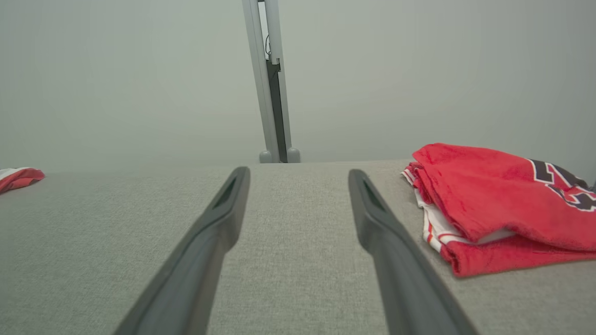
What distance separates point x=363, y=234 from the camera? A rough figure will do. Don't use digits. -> Three inches.
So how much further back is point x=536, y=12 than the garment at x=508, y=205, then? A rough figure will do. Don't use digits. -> Twelve inches.
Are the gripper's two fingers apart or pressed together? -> The two fingers are apart.
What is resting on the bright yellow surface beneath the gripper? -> The surface is grey rather than bright yellow, and red and white fabric is resting on it.
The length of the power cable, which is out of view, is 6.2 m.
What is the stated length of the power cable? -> 6.2 m
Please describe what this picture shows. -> Two dark gripper fingers extend over a grey surface with red fabric on the right, a smaller piece of red and white fabric at the left edge, and a metal post against a pale wall behind.
